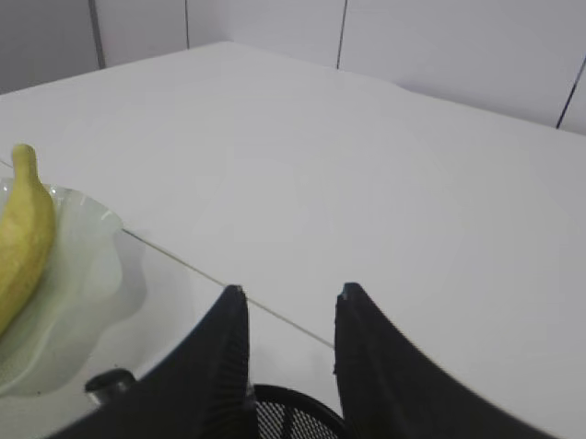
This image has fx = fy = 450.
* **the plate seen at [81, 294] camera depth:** 0.325 m
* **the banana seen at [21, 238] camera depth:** 0.339 m
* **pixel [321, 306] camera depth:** 0.358 m
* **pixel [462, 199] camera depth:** 0.507 m
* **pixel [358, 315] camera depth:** 0.098 m
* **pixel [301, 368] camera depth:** 0.309 m
